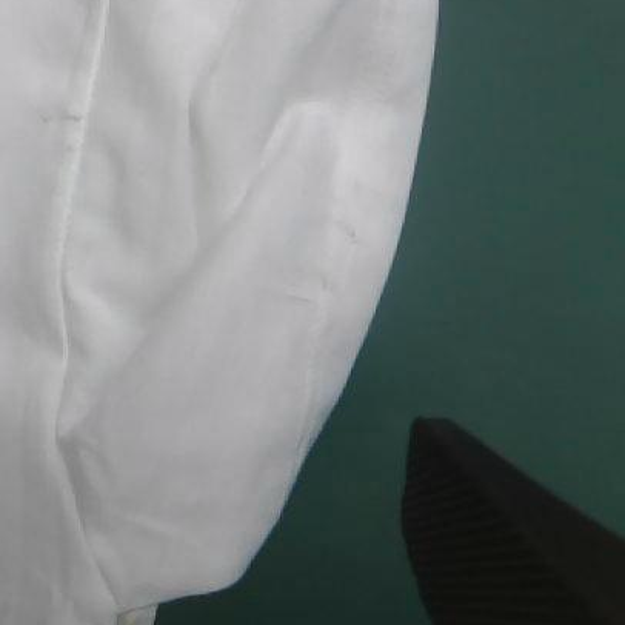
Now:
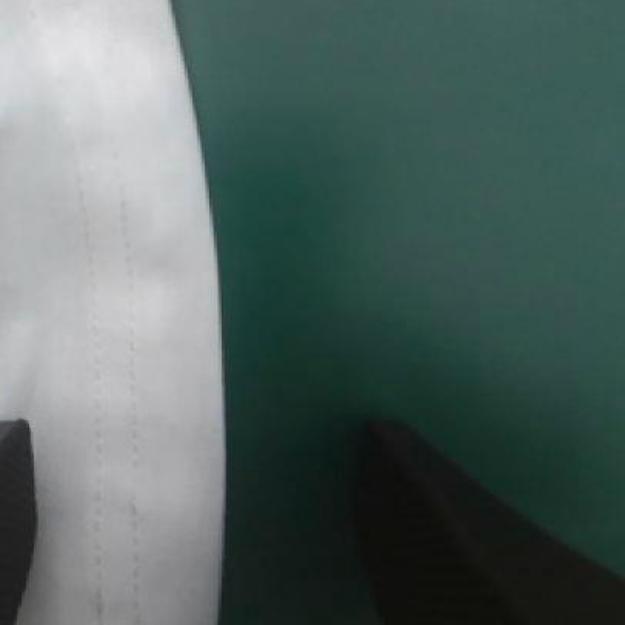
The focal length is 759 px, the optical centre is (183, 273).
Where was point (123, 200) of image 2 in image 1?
[391, 53]
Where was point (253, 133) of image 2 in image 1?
[473, 32]
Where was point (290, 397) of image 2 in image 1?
[458, 188]
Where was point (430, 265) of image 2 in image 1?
[554, 128]
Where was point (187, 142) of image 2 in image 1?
[435, 29]
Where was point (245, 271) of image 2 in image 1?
[450, 109]
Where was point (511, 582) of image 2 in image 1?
on the gripper
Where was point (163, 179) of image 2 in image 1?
[417, 46]
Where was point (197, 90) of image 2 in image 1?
[448, 1]
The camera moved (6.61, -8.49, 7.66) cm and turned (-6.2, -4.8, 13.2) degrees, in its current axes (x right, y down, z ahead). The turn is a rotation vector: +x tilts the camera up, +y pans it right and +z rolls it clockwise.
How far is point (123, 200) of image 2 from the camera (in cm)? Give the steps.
Match in image 1: (391, 53)
Lens distortion: small
With the camera's turn undone = (391, 53) rotated by (6.2, 4.8, -13.2) degrees = (401, -98)
Shift in y = -98 - 200 = -298 px
Pixels from centre = -98 - 273 = -371 px
Depth = (focal length · move down - pixels from centre · move ahead) / shift = (759 · (-8.49) - (-371) · 7.66) / (-298) = (-6443.91 - (-2841.86)) / (-298) = -3602.05 / (-298) = 12.1 cm
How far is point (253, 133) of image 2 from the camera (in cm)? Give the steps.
Match in image 1: (473, 32)
Lens distortion: small
With the camera's turn undone = (473, 32) rotated by (6.2, 4.8, -13.2) degrees = (485, -145)
Shift in y = -145 - 133 = -278 px
Pixels from centre = -145 - 273 = -418 px
Depth = (focal length · move down - pixels from centre · move ahead) / shift = (759 · (-8.49) - (-418) · 7.66) / (-278) = (-6443.91 - (-3201.88)) / (-278) = -3242.03 / (-278) = 11.7 cm
